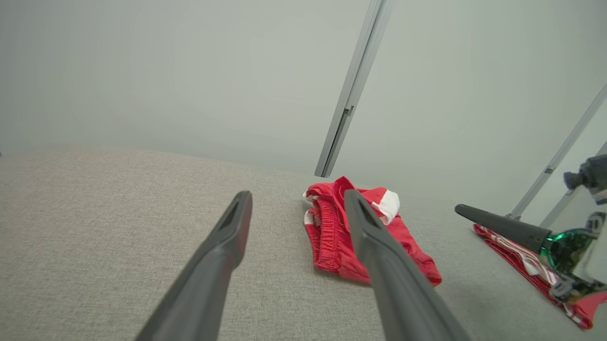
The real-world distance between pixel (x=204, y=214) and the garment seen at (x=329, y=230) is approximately 15.8 centimeters.
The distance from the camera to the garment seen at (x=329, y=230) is 25.7 centimeters.
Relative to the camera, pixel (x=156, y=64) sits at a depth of 59.2 centimeters.
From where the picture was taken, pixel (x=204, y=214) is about 29.5 centimeters away.
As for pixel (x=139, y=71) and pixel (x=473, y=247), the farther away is pixel (x=139, y=71).
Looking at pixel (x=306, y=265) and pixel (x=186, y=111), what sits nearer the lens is pixel (x=306, y=265).
